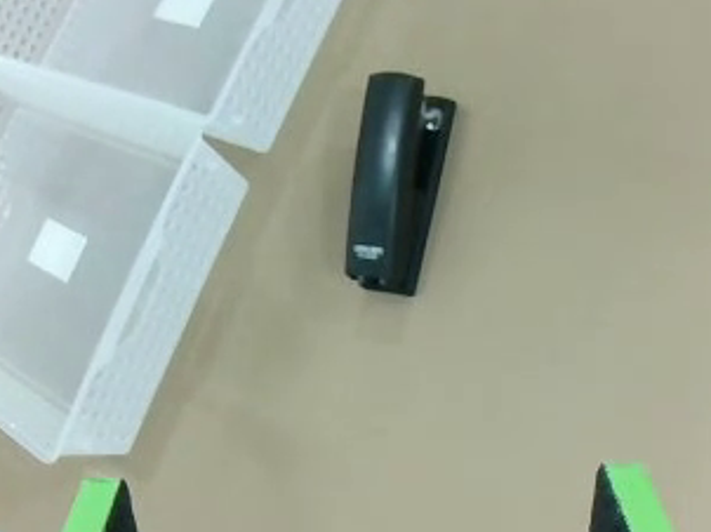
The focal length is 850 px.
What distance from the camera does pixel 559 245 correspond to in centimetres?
44.6

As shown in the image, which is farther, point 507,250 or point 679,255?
point 507,250

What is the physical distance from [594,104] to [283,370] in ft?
0.77

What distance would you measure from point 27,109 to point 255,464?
367 mm

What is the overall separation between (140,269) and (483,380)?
0.20 meters

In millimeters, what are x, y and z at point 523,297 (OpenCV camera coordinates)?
(89, 17, 448)

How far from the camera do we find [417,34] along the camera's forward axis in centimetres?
52.2

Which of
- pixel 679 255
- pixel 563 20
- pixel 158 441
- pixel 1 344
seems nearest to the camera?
pixel 679 255

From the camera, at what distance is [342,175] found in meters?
0.52

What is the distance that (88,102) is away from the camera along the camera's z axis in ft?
1.83

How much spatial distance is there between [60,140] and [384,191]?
1.026 feet

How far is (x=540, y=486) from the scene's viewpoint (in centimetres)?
41.7

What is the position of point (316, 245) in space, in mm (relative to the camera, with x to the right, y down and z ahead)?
(-23, -12, 511)

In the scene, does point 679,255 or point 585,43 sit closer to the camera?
point 679,255

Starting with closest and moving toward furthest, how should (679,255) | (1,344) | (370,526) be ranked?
(679,255), (370,526), (1,344)

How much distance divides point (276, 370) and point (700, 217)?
253 millimetres

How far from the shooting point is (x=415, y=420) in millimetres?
455

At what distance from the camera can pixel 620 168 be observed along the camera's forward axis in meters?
0.44

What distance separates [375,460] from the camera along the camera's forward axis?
458mm

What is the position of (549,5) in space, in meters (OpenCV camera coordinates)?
(0.116, -0.155, 0.488)

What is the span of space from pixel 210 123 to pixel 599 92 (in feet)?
0.72

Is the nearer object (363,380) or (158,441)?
(363,380)

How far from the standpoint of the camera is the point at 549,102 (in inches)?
18.58
